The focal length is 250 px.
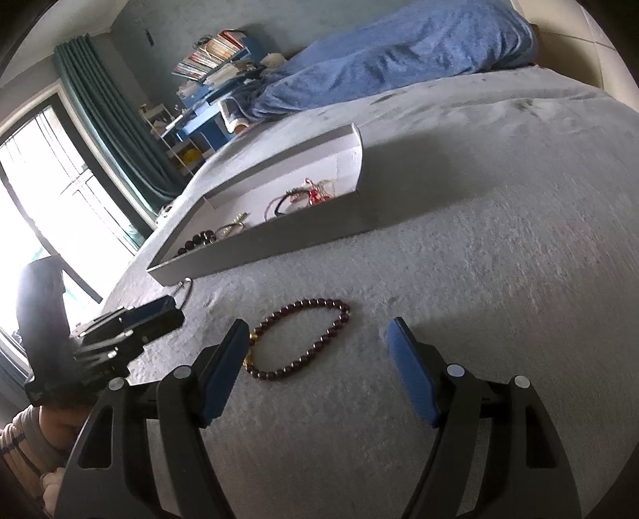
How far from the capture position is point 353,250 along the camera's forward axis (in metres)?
0.178

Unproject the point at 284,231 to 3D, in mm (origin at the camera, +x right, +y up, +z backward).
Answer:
(-26, 25, -194)

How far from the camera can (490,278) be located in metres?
0.110

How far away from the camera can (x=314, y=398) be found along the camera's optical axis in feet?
0.366

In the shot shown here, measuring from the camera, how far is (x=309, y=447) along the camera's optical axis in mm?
93

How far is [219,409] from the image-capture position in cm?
7.0

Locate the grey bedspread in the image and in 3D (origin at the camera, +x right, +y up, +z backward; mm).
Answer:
[499,260], at (105, 1, -114)

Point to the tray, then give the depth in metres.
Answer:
(279, 243), 0.205 metres

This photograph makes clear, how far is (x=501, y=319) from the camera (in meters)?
0.093

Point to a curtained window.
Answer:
(60, 168)

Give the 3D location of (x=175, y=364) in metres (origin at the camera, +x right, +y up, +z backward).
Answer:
(-0.123, -0.089, -0.176)

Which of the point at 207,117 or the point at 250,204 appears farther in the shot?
the point at 207,117

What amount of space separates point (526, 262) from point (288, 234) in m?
0.171

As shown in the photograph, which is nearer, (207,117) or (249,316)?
(249,316)

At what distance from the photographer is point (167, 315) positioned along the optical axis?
16.5 cm

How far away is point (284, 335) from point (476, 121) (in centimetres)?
34.5

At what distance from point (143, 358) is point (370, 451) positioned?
9.67 inches

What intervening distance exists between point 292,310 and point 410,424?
0.342 feet

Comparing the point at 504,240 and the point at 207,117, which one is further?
the point at 207,117

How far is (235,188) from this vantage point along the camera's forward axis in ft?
1.254
